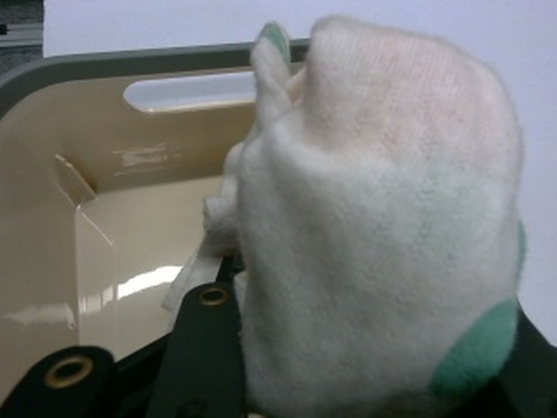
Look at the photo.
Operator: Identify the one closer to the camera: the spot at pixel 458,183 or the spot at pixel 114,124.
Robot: the spot at pixel 458,183
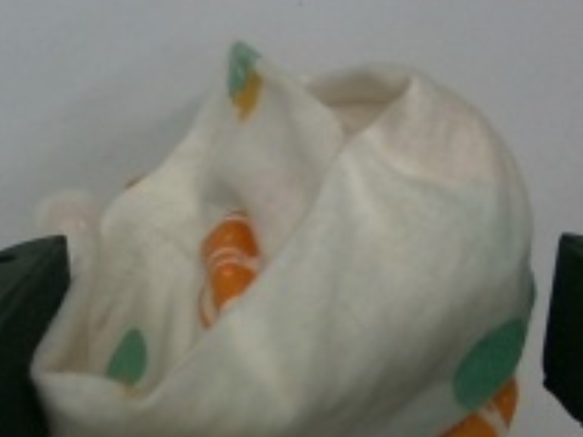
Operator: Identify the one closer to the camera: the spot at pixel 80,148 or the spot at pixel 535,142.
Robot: the spot at pixel 80,148
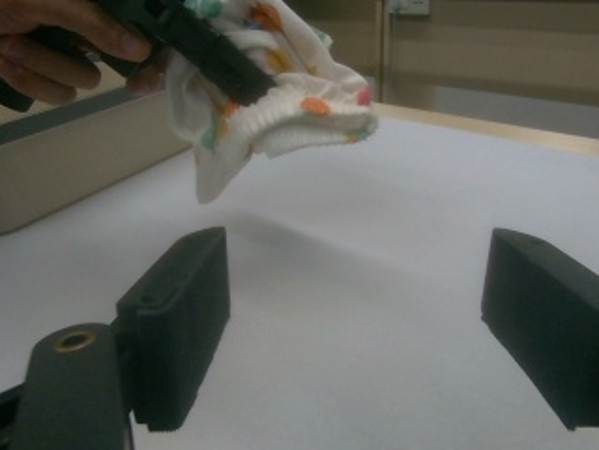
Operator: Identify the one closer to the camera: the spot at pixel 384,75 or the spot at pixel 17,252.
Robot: the spot at pixel 17,252
